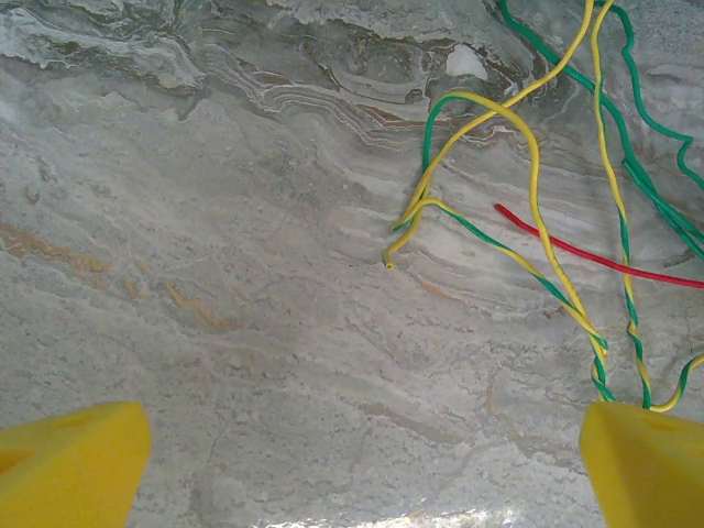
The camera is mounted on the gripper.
* **3D distance between point x=173, y=176 and point x=136, y=474:** 11.8 cm
* **depth of point x=173, y=176:** 17.4 cm
* **distance between point x=579, y=28 and point x=475, y=216:** 12.5 cm
* **point x=114, y=102 distance to camera:** 17.3 cm
* **point x=475, y=216 z-depth:** 19.9 cm
